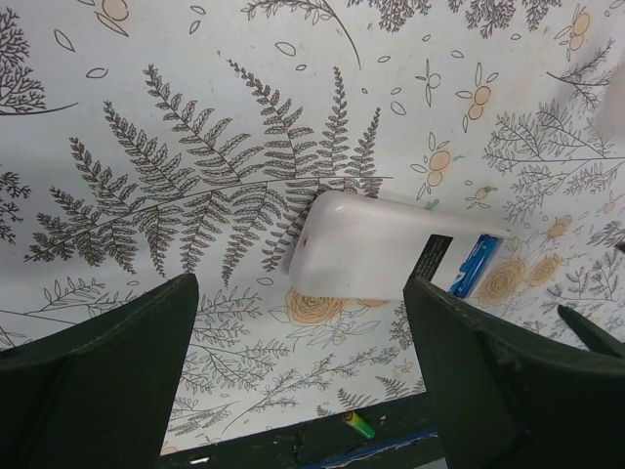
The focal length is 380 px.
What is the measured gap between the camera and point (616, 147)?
0.807 feet

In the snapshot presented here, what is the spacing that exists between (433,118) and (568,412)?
0.154 m

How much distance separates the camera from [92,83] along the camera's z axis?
0.423 feet

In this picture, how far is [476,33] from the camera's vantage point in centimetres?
17.0

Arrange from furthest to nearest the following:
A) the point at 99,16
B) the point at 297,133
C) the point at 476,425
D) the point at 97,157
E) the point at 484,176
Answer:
the point at 484,176 → the point at 297,133 → the point at 97,157 → the point at 99,16 → the point at 476,425

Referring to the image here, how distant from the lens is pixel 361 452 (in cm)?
33.3

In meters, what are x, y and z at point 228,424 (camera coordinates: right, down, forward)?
(-0.050, 0.120, 0.246)

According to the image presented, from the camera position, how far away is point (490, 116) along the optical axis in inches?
7.74

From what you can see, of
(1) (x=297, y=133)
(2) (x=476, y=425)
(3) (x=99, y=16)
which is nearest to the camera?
(2) (x=476, y=425)

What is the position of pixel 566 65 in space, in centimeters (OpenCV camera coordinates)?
(13.7, -9.0, 19.8)

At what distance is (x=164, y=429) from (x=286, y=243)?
0.325ft

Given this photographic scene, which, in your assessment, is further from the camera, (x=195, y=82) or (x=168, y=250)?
(x=168, y=250)

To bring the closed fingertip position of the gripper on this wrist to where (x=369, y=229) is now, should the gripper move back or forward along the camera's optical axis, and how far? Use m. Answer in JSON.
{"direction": "forward", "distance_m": 0.032}

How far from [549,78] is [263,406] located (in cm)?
25.3

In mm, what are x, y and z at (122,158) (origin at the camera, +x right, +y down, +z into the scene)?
(-69, -30, 144)

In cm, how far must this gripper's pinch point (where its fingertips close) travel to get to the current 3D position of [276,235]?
4.3

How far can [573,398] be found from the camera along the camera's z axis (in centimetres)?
5.6

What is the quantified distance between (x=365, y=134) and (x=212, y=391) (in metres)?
0.168

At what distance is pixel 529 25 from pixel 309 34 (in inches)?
4.38

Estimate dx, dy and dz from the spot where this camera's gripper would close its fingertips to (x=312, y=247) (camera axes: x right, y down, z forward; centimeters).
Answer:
(0.5, -1.4, 2.7)

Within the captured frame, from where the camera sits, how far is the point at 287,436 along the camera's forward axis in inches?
11.05

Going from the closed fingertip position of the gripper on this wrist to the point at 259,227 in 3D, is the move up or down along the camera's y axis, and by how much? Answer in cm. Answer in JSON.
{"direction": "up", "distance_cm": 2.3}

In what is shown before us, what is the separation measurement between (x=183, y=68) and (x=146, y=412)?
0.371 ft

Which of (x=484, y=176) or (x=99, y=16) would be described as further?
(x=484, y=176)

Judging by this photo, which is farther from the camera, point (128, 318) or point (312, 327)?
point (312, 327)

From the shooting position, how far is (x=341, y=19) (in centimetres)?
14.7

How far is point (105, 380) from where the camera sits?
0.082 meters
